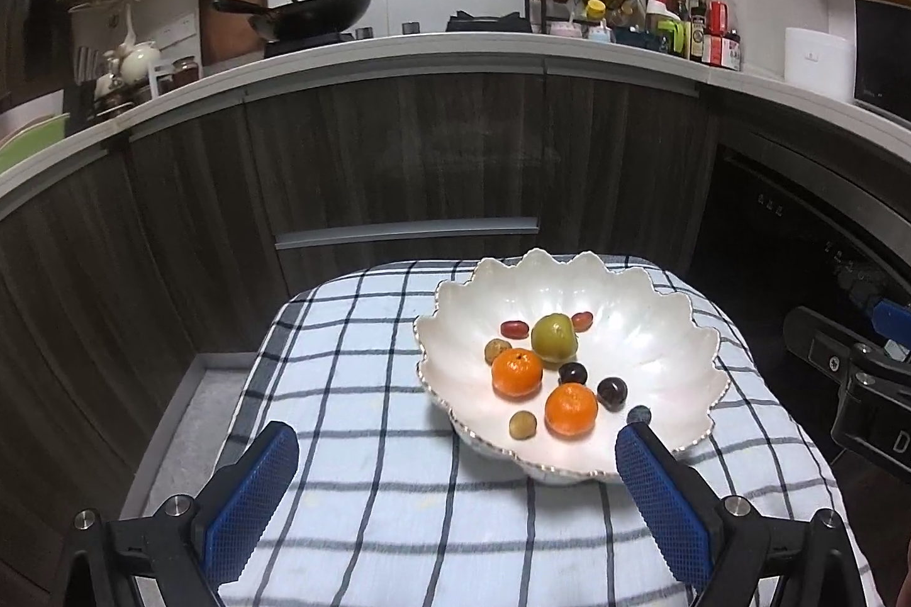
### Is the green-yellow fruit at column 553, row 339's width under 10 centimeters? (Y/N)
Y

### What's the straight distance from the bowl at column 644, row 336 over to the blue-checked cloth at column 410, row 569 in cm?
roughly 31.9 centimeters

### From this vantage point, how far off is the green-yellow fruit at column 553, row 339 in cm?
It's 35.2 centimeters away.

